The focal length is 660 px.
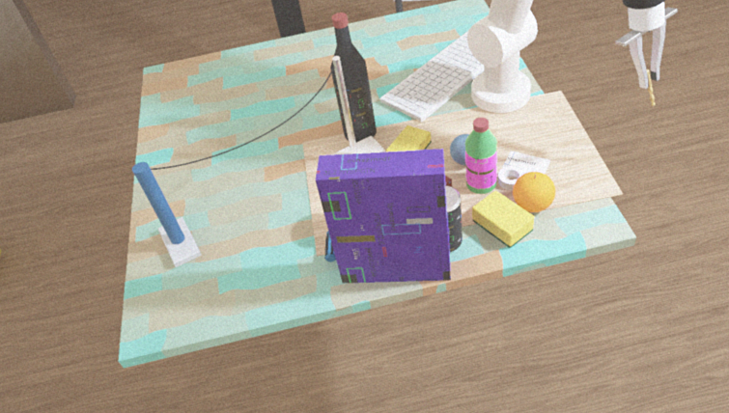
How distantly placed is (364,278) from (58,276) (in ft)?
5.98

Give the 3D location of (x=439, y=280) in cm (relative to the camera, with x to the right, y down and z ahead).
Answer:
(13.8, 13.5, 120.1)

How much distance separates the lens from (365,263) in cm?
117.9

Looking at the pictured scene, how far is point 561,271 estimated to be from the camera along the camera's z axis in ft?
7.49

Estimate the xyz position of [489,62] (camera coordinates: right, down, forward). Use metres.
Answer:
(0.269, -0.312, 1.414)

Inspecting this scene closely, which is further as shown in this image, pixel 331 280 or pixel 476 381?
pixel 476 381

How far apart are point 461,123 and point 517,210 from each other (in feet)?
1.07

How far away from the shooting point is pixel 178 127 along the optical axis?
1619 millimetres

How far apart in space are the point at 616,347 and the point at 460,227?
1.13 metres

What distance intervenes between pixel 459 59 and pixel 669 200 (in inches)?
49.53

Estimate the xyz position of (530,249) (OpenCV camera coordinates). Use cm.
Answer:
(31.0, 8.0, 122.2)

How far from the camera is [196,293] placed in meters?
1.26

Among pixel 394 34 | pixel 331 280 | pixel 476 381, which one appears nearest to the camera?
pixel 331 280

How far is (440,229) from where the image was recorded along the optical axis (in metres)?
1.10

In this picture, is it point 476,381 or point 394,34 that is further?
point 476,381

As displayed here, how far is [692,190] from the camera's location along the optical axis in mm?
2449

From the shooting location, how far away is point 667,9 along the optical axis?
114.7cm

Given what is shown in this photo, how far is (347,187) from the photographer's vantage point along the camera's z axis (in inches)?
40.84

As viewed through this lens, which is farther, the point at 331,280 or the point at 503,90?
the point at 503,90

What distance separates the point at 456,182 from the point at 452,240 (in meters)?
0.19

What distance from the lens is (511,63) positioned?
1.43 meters

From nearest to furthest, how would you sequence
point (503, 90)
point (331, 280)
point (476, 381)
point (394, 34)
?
1. point (331, 280)
2. point (503, 90)
3. point (394, 34)
4. point (476, 381)

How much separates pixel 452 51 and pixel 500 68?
0.25m
